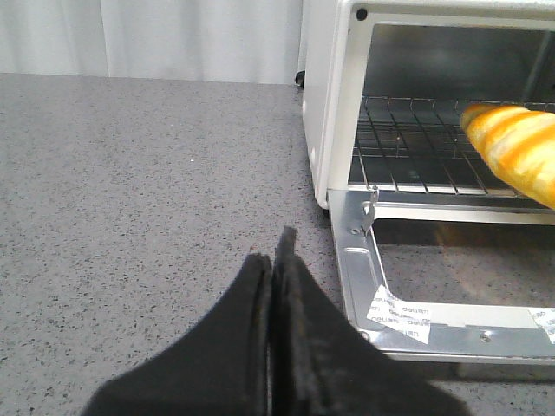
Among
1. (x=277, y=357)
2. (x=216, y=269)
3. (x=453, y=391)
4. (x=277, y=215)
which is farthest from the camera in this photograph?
(x=277, y=215)

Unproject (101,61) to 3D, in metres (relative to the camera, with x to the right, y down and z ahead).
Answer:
(-0.290, -0.209, 0.702)

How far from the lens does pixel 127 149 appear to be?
0.510 m

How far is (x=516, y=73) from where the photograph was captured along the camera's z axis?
54.7cm

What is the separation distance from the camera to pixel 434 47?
0.540 metres

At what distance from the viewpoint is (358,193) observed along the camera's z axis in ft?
1.234

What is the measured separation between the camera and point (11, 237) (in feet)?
1.214

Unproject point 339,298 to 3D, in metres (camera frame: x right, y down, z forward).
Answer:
(0.047, 0.085, 0.329)

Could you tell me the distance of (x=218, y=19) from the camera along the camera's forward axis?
675 mm

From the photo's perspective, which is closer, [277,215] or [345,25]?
[345,25]

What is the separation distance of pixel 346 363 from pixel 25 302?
0.317 metres

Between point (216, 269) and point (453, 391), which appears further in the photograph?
point (216, 269)

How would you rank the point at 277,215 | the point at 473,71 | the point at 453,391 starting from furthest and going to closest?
the point at 473,71 > the point at 277,215 > the point at 453,391

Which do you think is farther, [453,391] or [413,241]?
[413,241]

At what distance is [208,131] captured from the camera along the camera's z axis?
56.4 centimetres

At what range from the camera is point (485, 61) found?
543 mm

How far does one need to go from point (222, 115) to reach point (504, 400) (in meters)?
0.472

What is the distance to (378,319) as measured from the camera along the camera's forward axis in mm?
265

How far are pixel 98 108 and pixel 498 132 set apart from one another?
50.9cm

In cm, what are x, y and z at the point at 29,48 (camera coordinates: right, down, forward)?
(-40.0, -22.7, 69.0)

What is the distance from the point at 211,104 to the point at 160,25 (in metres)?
0.160

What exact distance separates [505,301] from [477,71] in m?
0.332

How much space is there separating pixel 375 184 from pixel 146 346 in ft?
0.765
